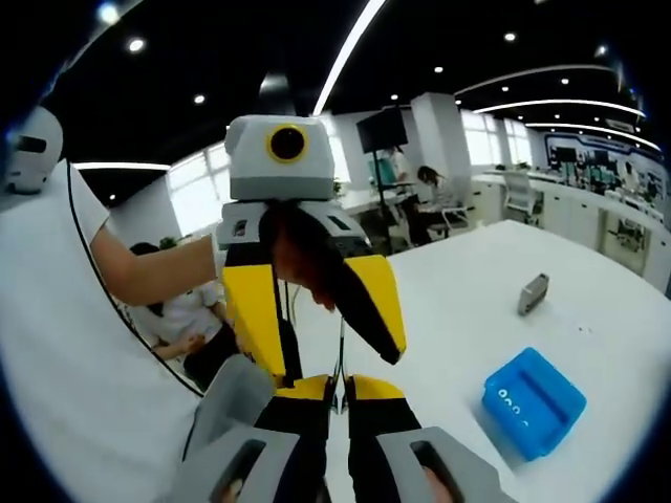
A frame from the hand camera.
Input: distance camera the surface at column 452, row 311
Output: Approximately 19 inches.
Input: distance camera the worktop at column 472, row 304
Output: Approximately 19 inches.
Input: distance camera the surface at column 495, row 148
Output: Approximately 160 inches.
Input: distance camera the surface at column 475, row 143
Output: Approximately 156 inches.
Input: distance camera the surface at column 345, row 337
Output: Approximately 19 inches.
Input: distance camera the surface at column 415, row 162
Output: Approximately 160 inches.
